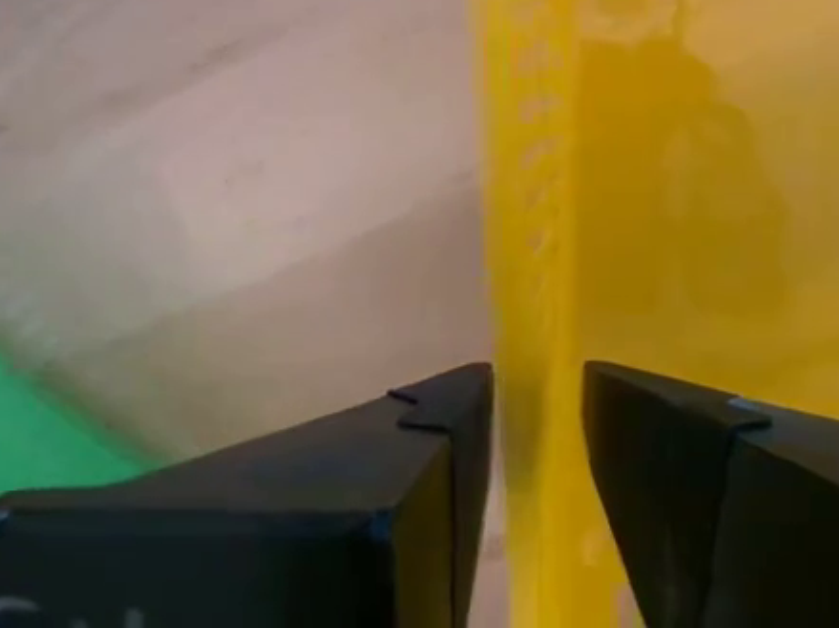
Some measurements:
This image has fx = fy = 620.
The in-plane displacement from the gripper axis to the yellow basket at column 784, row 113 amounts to 4.8cm right and 4.7cm up.
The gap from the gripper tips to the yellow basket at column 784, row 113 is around 7.2cm.
